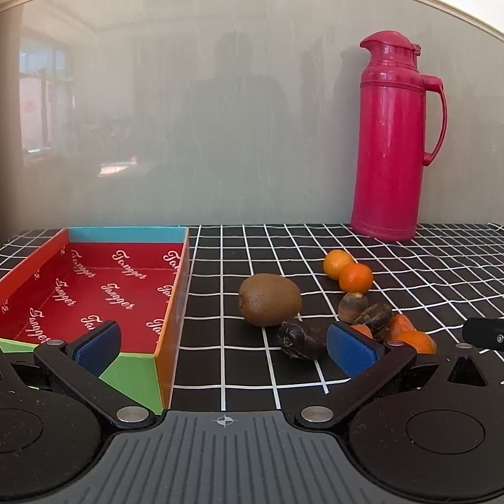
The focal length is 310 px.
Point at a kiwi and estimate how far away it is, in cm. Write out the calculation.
Position in the image: (270, 299)
Endpoints: (238, 300), (301, 300)
Size in pixels = 301 - 238 = 63 px
True size ~ 5.8 cm
Distance = focal length * true size / size in pixels = 310 * 5.8 / 63 = 28.5 cm
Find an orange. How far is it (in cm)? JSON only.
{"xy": [354, 275], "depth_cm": 32.0}
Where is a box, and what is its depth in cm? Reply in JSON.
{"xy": [88, 277], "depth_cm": 36.6}
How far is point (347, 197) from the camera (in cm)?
59.2
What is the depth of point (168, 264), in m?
0.389
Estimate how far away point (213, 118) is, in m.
0.539
